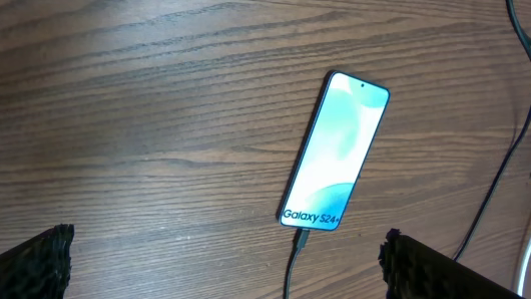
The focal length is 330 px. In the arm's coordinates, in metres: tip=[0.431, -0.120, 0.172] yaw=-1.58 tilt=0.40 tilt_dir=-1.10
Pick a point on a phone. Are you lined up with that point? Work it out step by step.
Phone: at (354, 100)
Where the gripper would land: (153, 117)
Error right in the image ≈ 0.185 m
Error up in the image ≈ 0.005 m
Image right, in the arm's axes = (cos(yaw), sin(yaw)) = (cos(-1.58), sin(-1.58)) = (-0.009, -1.000)
Image up, in the arm's axes = (-sin(yaw), cos(yaw)) = (1.000, -0.009)
Move = error right × image right + error up × image up = 0.185 × (-0.009, -1.000) + 0.005 × (1.000, -0.009) = (0.003, -0.185) m
New position = tip + move = (0.431, -0.120) + (0.003, -0.185) = (0.434, -0.305) m
Length of the move = √(0.003² + (-0.185)²) = 0.185 m
Lined up (within 0.02 m)? 0.185 ≥ 0.02, so no
